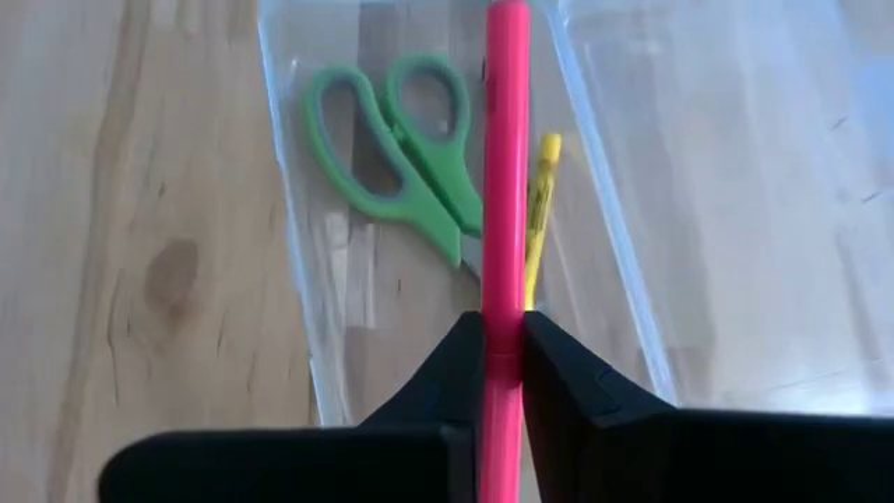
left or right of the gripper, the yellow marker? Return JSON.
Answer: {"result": "right"}
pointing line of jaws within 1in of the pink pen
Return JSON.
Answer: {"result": false}
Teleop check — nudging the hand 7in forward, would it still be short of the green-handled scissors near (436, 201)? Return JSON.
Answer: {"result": false}
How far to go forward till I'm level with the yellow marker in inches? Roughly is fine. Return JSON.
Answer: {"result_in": 4}
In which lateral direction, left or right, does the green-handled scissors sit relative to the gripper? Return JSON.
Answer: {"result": "left"}
